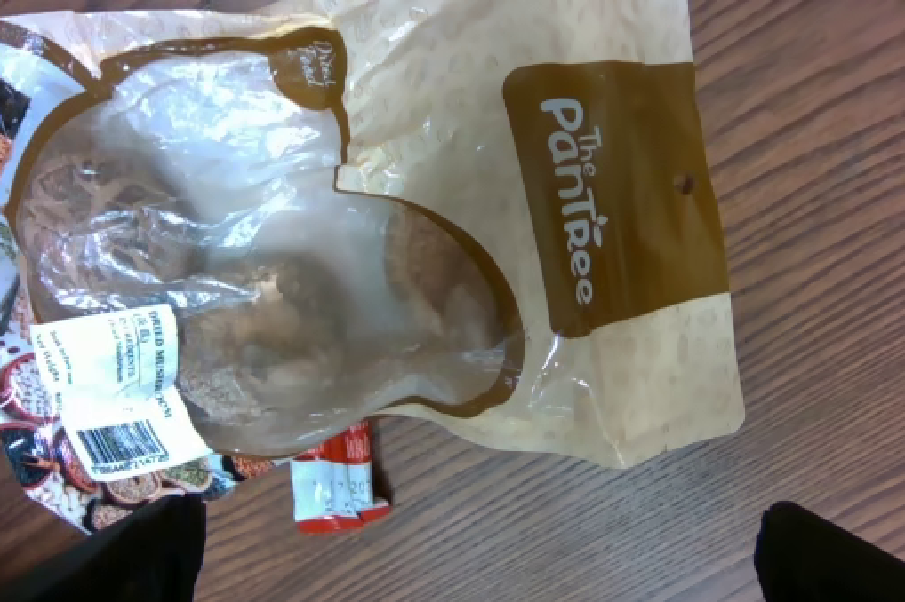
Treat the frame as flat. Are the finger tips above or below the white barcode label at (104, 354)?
below
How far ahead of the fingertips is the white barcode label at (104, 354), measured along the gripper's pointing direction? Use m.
0.065 m
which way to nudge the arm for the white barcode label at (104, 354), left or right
left
